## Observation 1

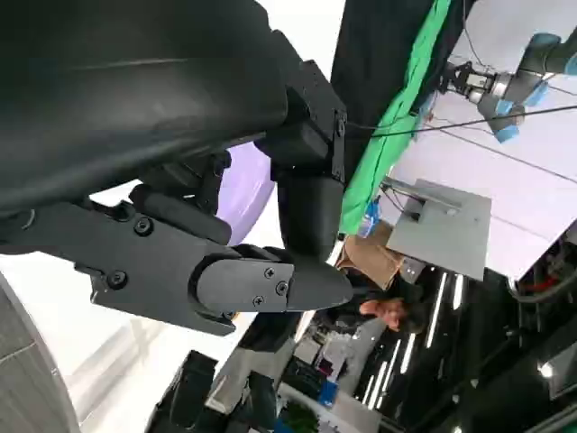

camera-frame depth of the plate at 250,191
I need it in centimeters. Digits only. 44.8
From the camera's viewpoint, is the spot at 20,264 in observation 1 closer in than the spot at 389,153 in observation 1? Yes
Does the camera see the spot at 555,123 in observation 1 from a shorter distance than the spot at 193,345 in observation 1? No
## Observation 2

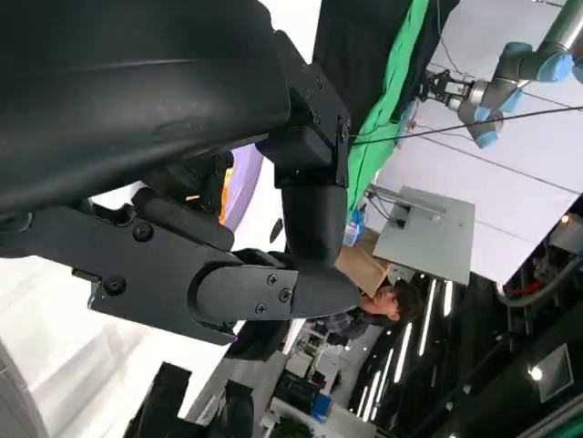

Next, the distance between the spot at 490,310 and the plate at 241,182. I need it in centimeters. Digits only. 482.0
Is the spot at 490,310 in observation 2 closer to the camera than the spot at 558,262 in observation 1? No
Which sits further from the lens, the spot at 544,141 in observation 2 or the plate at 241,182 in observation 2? spot at 544,141 in observation 2
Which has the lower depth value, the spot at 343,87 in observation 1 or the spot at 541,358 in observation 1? spot at 343,87 in observation 1
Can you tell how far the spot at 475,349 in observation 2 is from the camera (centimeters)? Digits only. 430.0
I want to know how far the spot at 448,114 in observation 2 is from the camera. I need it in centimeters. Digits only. 189.5
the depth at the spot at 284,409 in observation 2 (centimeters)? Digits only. 472.9
